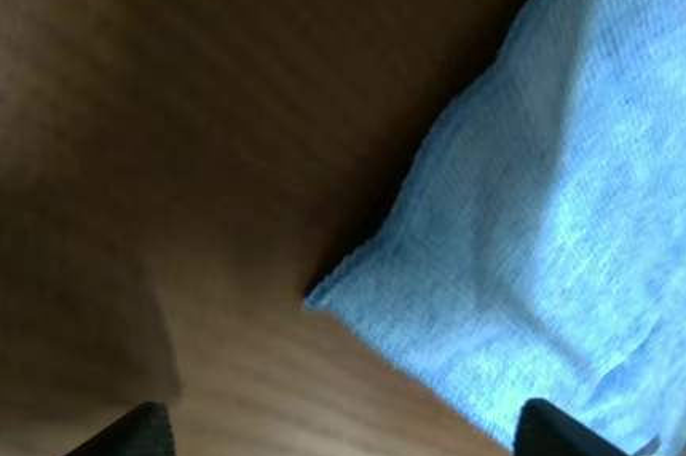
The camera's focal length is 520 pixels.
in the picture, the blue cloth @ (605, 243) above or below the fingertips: Above.
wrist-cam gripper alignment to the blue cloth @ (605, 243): 8.2 centimeters right; 0.4 centimeters up.
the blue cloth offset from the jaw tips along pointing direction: 6.9 centimeters.
